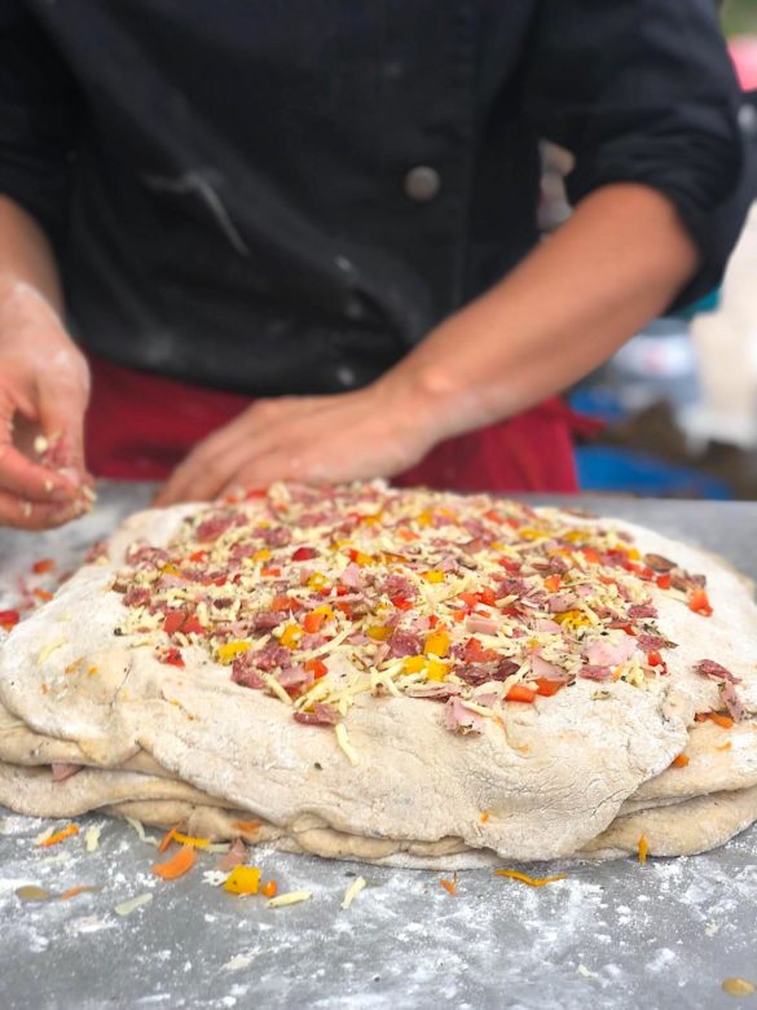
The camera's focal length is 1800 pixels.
1. Which is closer to where the photo was taken from, the red apron or the spot at [350, 817]?
spot at [350, 817]
2. how far away is the red apron at [190, 413] from the spot at [54, 763]
Give it in cm. Number only.
43.6
3. At what distance from the camera does the spot at [54, 763] appear, in cm? Number only.
99.8
4. What's the depth of the spot at [31, 698] in this frame, in cm? Number only.
101.7
5. Find the distance between the spot at [215, 719] and the camera. Give it in cm. Number only.
98.7
6. Measure the spot at [31, 698] to the spot at [350, 817], straight line. Give it in cm. Number only.
19.8
